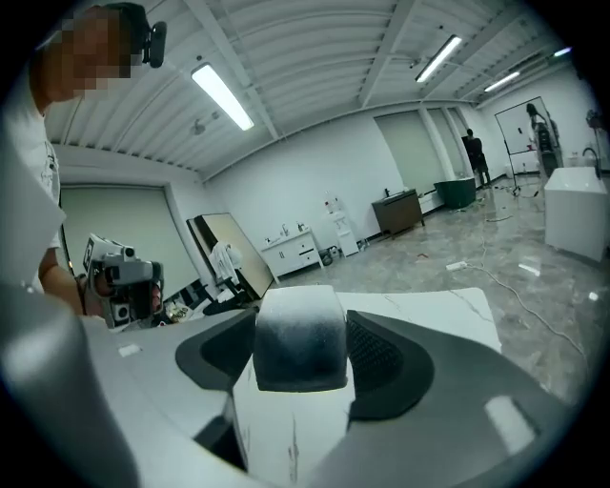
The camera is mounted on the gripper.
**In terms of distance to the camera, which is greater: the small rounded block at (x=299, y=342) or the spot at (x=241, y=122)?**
The spot at (x=241, y=122).

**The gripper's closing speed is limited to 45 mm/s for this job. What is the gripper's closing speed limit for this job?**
The gripper's closing speed is limited to 45 mm/s.

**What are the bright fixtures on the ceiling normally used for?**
Lighting the room

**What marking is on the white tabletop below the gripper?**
Thin marble-like veins

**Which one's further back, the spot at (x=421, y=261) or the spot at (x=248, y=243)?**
The spot at (x=248, y=243).

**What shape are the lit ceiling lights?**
Long and rectangular

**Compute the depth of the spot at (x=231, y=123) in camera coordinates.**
1.93 metres.

